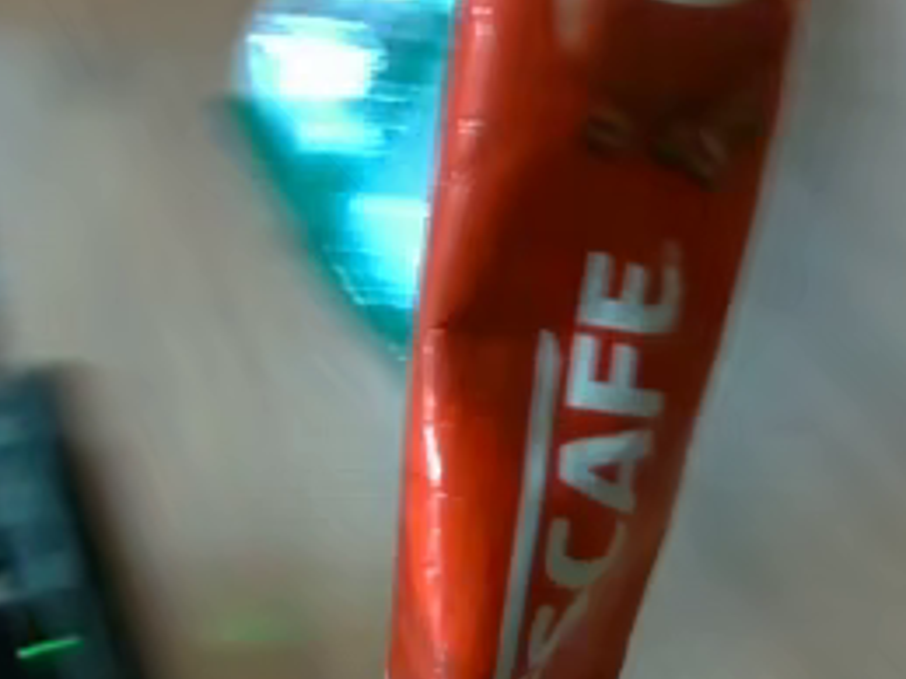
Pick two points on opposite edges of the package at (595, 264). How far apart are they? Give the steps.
Physical span: about 2.2 cm
Edges: (428, 239), (732, 286)
Span in the image = sqrt((732 - 428)^2 + (286 - 239)^2) = 308 px
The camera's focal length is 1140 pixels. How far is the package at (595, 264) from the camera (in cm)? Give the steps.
Depth = focal length * physical span / span in the image = 1140 * 2.2 / 308 = 8.1 cm
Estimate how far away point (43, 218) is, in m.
0.542
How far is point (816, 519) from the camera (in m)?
0.212
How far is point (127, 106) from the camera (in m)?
0.474
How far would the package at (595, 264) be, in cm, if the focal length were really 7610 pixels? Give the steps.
Depth = focal length * physical span / span in the image = 7610 * 2.2 / 308 = 54.4 cm
